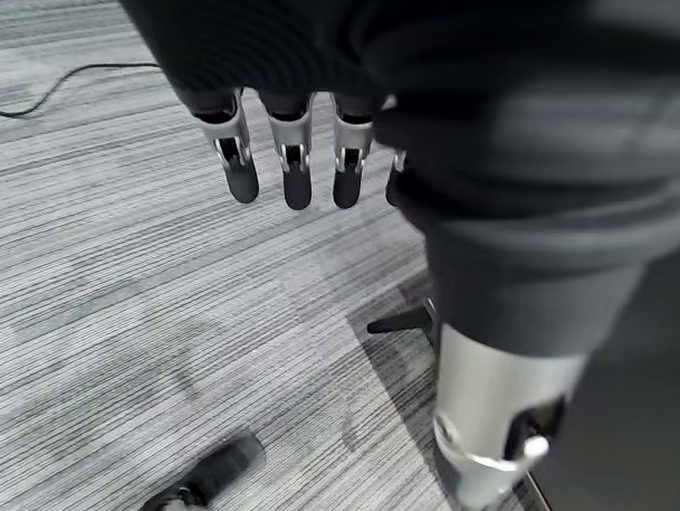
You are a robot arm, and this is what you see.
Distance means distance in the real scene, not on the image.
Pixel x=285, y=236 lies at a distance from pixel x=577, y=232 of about 62.2 cm.
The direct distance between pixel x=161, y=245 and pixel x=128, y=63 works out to 36.8 cm.
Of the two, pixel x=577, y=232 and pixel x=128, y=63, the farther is pixel x=128, y=63.
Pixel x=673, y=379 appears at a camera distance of 25.1 cm.
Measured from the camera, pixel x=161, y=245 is 59.8 cm away.
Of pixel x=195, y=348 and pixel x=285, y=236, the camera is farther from pixel x=285, y=236.
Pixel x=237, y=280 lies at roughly 61.7 cm from the camera.
